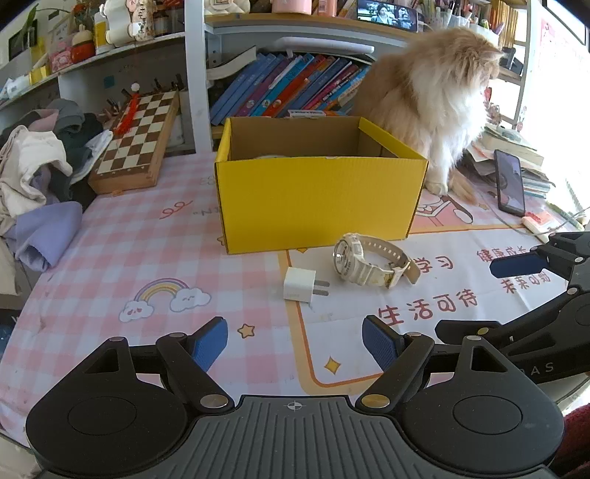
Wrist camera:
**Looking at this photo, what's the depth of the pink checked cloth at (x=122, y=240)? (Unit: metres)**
Depth: 0.338 m.

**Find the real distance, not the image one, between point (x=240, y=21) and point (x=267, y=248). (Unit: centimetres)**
About 51.3 cm, straight-line.

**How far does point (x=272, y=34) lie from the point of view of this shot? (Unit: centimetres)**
It's roughly 60.4 cm from the lens.

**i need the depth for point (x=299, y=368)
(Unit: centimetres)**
It's about 21.7 cm away.

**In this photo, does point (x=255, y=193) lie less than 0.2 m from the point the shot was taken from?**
Nope

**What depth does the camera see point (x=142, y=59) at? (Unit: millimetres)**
Looks like 607 mm.

